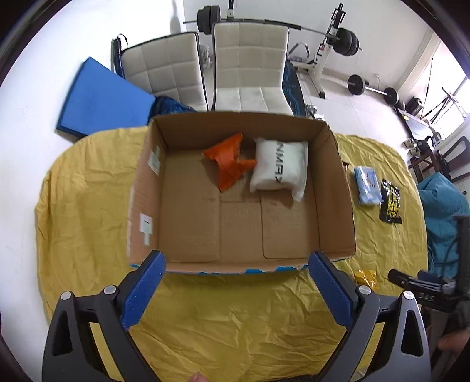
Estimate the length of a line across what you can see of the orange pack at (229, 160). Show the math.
Physical span: about 7.7 cm
Endpoints: (220, 142), (239, 179)
Span in pixels = sqrt((239 - 220)^2 + (179 - 142)^2) = 42 px
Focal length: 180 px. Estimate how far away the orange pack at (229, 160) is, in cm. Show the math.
Distance from the camera = focal length * physical span / span in pixels = 180 * 7.7 / 42 = 33.0 cm
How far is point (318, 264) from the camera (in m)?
0.10
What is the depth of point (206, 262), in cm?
29.7
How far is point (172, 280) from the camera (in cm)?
28.7
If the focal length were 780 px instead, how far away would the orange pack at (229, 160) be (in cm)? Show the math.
Distance from the camera = focal length * physical span / span in pixels = 780 * 7.7 / 42 = 143.0 cm
